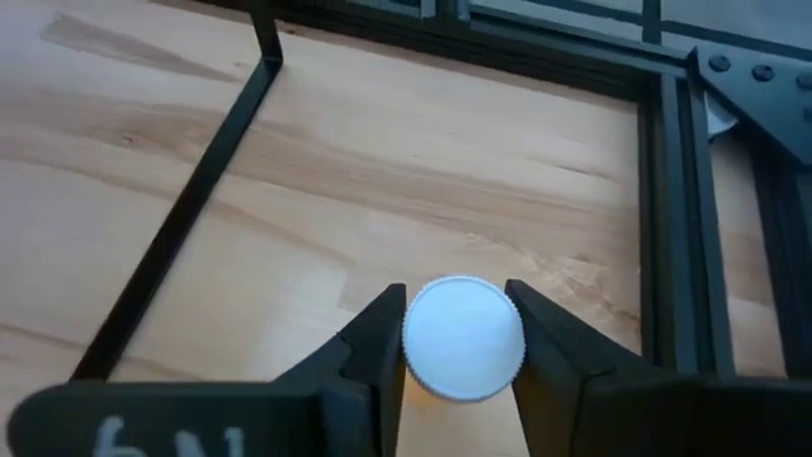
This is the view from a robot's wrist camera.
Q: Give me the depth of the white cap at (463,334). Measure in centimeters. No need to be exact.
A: 8
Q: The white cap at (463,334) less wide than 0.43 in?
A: no
